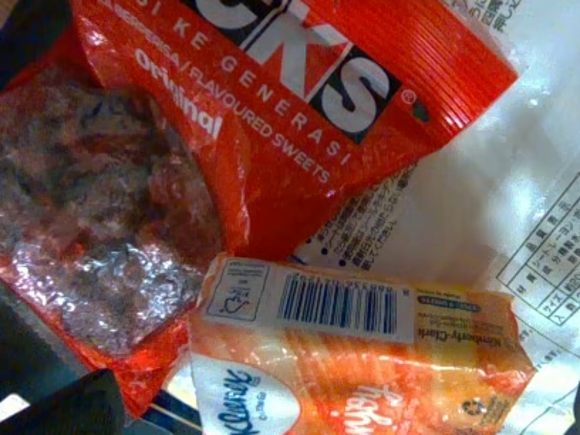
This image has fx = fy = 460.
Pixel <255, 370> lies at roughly 0.104 m from the camera.
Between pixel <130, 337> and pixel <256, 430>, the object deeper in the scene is pixel <130, 337>.
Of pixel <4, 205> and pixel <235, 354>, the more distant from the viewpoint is pixel <4, 205>.
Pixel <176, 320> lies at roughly 0.135 m from the camera.
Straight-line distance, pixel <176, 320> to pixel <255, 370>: 0.040 m.
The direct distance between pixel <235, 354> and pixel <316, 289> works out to 0.023 m.
